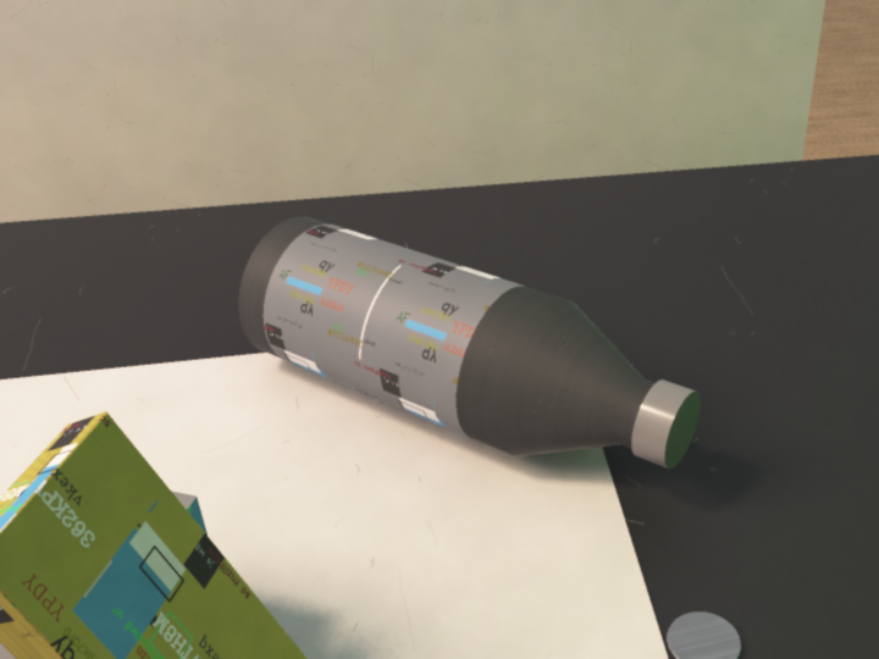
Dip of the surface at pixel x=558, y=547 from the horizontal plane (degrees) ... 0
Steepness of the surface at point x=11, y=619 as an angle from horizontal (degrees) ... 90
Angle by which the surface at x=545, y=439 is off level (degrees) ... 74
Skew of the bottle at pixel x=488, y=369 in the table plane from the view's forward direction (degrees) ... 52
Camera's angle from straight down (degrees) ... 55
